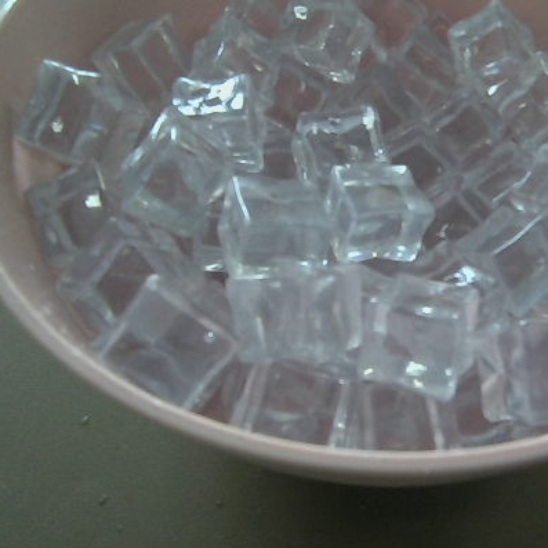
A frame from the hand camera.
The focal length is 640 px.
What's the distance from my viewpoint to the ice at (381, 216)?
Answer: That's 17.5 centimeters.
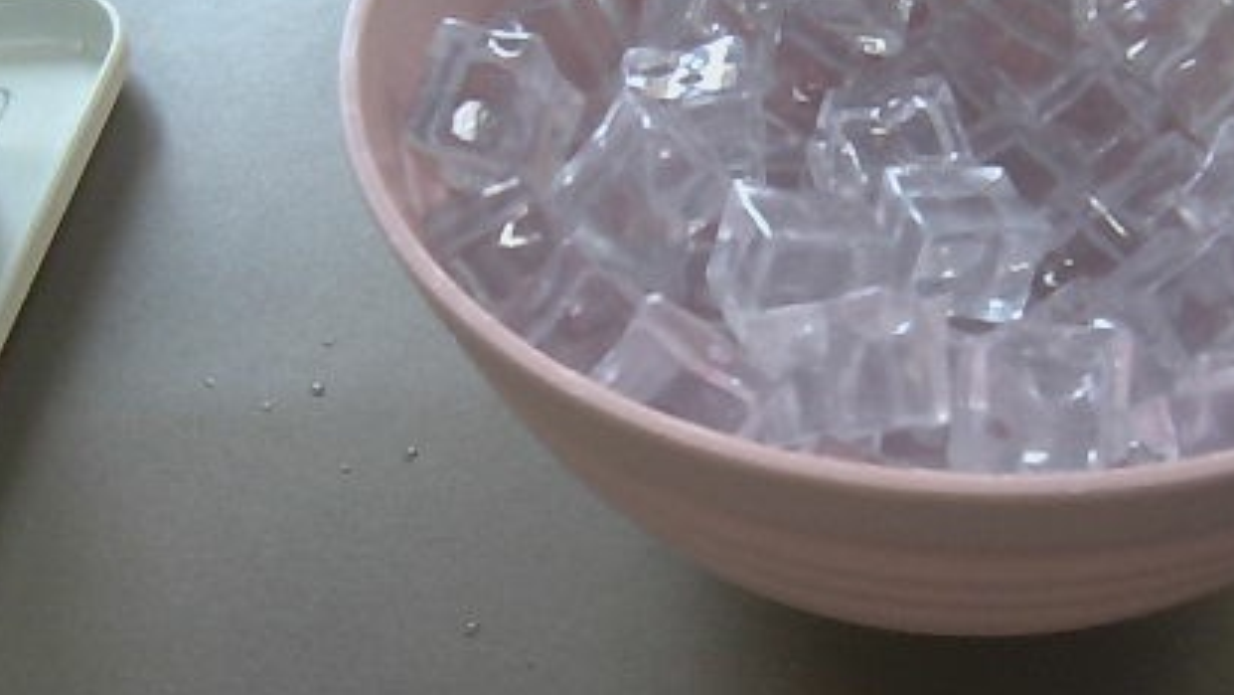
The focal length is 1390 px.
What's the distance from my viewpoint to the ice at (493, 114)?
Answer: That's 23.0 centimeters.
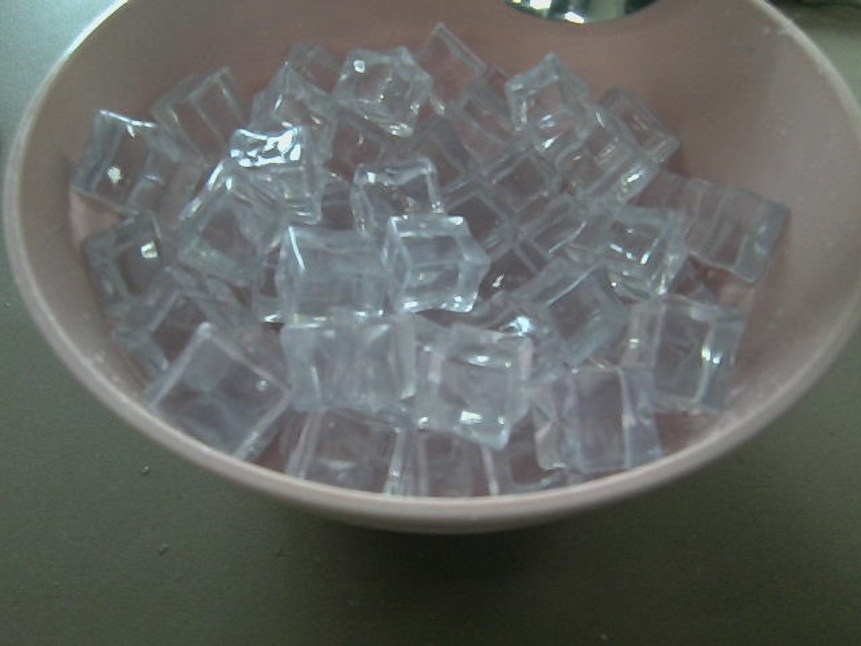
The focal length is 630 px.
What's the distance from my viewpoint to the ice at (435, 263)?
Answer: That's 17.0 centimeters.
